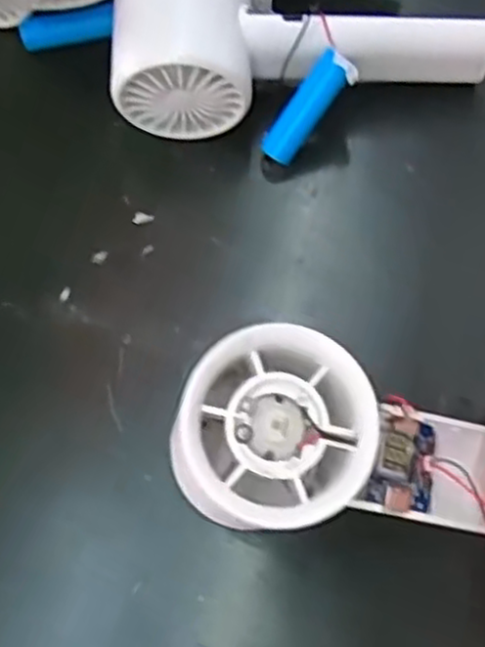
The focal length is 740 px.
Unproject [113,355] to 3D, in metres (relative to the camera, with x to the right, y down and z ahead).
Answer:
(-0.048, 0.011, 0.287)

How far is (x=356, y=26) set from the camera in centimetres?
29.2

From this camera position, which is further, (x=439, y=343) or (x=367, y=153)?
(x=367, y=153)

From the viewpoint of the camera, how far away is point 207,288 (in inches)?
11.68

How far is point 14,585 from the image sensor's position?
0.265 m

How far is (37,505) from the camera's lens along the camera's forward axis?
0.273m

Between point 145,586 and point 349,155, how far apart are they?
18.5cm

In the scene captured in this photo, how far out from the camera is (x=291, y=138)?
299mm

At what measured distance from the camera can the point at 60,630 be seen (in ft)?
0.853

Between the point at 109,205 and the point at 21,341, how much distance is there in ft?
0.213

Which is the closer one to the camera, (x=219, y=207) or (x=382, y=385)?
(x=382, y=385)

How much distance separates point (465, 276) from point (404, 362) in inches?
1.78

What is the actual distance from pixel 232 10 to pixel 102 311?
0.130 metres

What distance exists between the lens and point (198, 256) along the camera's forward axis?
0.990 feet

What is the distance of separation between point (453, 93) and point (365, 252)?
0.089 metres

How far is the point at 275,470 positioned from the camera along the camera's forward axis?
0.220 metres

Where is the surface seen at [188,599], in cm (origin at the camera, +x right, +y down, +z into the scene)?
(-1.7, 9.1, 25.9)

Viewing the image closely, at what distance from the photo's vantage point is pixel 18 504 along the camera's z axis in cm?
27.4

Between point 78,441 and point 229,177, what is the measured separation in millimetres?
122

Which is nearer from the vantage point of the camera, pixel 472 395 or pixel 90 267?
pixel 472 395

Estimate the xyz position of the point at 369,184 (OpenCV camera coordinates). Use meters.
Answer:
(0.054, -0.059, 0.309)
